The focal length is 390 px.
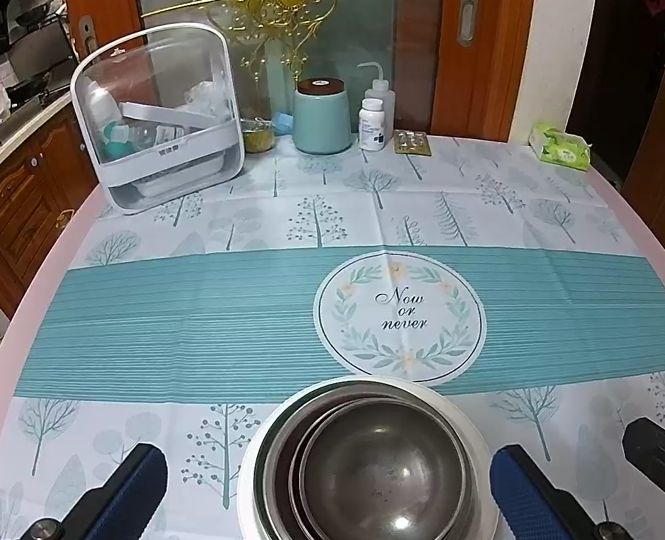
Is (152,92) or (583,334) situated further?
(152,92)

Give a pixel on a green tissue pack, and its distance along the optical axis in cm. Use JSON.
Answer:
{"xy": [560, 146], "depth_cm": 74.2}

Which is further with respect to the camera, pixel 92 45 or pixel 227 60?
pixel 92 45

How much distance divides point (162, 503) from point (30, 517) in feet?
0.55

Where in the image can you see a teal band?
(200, 321)

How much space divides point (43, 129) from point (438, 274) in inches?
69.44

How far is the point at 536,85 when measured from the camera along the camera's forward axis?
2.360 feet

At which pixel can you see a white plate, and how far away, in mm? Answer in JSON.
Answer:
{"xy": [482, 531], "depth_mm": 247}

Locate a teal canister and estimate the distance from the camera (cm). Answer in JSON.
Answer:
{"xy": [323, 117], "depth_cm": 67.3}

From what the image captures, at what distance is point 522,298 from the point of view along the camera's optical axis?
45.8 centimetres

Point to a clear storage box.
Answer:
(156,120)

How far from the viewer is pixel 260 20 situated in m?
0.66

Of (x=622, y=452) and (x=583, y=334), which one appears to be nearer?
(x=622, y=452)

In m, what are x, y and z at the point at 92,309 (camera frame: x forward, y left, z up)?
(0.453, 0.324, -0.041)

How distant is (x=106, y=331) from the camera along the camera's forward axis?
425 millimetres

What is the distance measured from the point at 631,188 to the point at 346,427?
247.0cm

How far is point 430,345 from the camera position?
40.7 cm

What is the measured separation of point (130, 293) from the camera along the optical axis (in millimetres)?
471

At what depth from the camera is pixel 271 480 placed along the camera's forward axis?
231mm

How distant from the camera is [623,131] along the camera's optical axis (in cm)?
221.0

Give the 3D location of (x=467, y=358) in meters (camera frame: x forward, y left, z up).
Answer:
(0.394, -0.147, -0.092)

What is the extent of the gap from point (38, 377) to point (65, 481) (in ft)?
0.52
